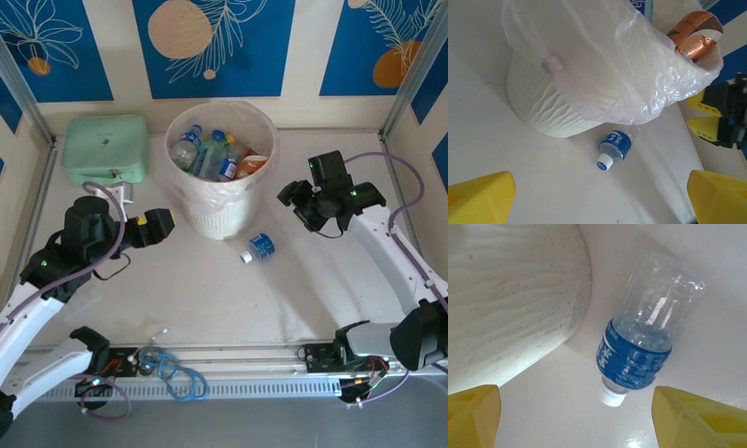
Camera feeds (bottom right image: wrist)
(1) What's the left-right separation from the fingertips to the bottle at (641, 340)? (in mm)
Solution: right: 59 mm
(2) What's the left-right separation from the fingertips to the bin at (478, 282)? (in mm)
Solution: left: 65 mm
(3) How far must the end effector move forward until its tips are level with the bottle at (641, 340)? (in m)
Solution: 0.121 m
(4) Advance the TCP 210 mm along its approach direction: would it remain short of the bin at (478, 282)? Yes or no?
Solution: no
